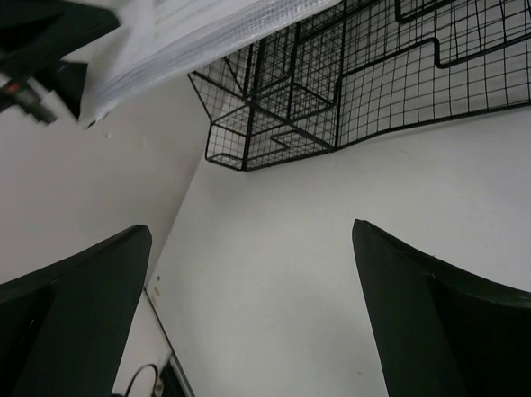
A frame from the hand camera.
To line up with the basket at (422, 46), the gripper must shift right.
